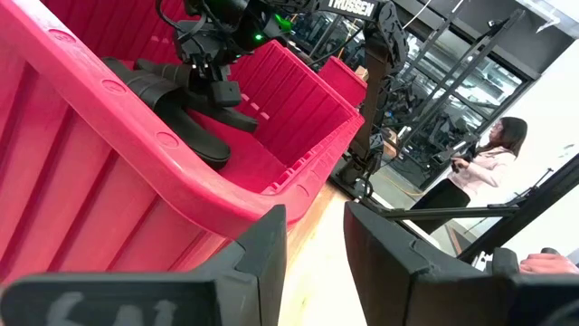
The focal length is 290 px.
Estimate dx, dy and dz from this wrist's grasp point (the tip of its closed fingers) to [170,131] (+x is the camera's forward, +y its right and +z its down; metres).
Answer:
(0.013, -0.061, -0.033)

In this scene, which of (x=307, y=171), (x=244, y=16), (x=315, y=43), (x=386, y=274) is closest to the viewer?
(x=386, y=274)

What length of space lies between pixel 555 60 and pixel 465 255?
389.5 centimetres

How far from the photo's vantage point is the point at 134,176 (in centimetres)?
13.7

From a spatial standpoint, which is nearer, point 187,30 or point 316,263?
point 187,30

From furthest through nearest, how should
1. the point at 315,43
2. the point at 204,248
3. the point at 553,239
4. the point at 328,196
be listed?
the point at 315,43
the point at 553,239
the point at 328,196
the point at 204,248

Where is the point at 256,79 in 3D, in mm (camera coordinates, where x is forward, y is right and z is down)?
(662, -80, -195)

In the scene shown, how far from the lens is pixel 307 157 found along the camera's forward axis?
245mm

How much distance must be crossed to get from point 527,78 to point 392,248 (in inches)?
176.17

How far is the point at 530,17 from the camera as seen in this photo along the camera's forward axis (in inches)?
131.27

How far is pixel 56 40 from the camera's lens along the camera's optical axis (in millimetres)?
118

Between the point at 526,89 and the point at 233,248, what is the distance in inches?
177.54

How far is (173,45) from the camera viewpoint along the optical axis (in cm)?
64.2

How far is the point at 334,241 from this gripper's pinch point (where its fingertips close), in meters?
0.484

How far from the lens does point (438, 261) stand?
6.2cm

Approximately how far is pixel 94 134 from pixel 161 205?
0.046m

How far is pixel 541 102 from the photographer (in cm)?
339.0

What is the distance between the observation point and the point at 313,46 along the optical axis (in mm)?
4488

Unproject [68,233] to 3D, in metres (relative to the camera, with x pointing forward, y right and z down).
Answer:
(0.165, -0.127, 0.038)

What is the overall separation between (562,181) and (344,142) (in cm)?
60.0

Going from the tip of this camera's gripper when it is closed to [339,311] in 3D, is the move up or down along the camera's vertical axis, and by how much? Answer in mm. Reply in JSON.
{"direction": "down", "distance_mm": 191}

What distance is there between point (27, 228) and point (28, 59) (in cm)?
11.5

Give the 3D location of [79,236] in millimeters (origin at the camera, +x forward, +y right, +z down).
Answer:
(166, -122, 41)

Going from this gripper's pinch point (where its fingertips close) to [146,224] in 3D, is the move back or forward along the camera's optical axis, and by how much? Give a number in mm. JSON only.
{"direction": "forward", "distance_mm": 35}

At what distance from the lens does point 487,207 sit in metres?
0.703

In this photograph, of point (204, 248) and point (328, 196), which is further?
point (328, 196)
